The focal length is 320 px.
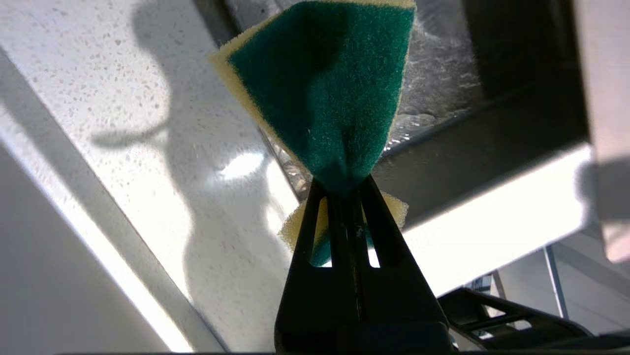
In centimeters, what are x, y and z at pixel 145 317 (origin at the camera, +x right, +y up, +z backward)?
(-15.8, -12.4, -29.0)

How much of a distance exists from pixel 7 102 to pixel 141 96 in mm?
88

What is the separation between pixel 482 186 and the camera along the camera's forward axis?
36.3 cm

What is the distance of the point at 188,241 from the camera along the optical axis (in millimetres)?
321

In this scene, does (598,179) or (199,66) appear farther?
(598,179)

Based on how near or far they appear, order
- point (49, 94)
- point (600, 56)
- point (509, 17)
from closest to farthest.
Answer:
point (49, 94), point (600, 56), point (509, 17)

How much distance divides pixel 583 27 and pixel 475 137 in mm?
172

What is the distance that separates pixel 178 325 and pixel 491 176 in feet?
1.226

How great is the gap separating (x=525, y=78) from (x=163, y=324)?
0.626 meters

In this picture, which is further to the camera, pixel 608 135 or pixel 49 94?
pixel 608 135

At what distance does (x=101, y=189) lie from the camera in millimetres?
288

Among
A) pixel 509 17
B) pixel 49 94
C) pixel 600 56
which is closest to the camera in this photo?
pixel 49 94

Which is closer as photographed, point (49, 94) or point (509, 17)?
point (49, 94)

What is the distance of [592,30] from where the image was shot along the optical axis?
1.084 feet

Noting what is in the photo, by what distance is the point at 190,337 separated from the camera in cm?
31.5

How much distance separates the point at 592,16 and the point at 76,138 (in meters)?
0.516

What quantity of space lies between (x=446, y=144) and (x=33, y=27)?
0.489 m

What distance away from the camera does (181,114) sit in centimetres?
28.7

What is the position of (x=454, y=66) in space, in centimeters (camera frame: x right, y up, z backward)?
(22.7, 19.1, -52.6)

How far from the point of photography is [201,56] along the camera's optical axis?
0.276 meters

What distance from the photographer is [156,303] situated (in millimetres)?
293

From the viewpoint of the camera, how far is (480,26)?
0.516m

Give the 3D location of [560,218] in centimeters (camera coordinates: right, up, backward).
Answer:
(28.7, -4.4, -37.3)
